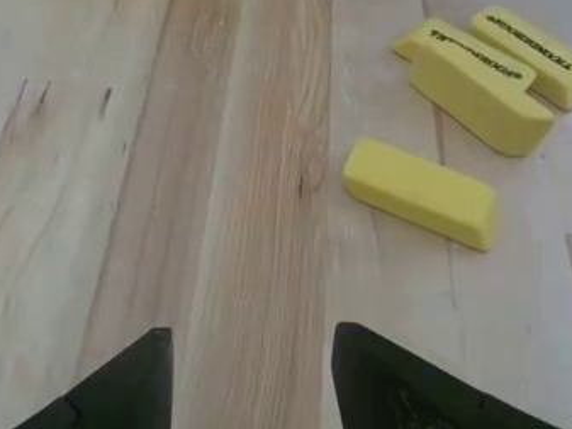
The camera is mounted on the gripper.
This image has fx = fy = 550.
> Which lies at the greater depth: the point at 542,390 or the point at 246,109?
the point at 246,109
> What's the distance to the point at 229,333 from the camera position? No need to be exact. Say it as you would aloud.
eighteen centimetres
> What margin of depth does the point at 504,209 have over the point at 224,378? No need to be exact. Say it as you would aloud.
five centimetres
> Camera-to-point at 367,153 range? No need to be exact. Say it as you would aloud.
twenty-one centimetres
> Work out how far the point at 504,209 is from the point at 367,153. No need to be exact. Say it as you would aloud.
six centimetres
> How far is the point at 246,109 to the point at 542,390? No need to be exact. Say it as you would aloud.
fifteen centimetres
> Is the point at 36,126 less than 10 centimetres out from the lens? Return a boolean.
false
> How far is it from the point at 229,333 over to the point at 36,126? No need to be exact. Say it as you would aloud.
twelve centimetres
